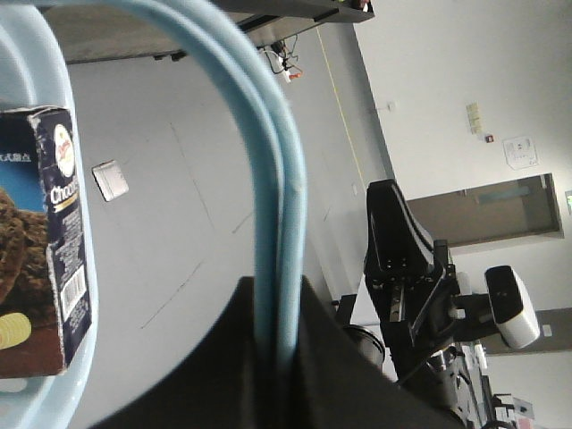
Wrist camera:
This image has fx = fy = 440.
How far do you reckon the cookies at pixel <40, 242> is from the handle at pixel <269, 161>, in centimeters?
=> 15.8 cm
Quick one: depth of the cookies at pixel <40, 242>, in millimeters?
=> 202 mm
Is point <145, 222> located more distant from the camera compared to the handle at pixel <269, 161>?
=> yes
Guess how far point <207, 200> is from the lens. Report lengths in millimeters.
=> 1894 mm
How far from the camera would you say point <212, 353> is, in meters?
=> 0.079 m
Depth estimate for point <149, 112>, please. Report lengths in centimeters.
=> 167.4 cm
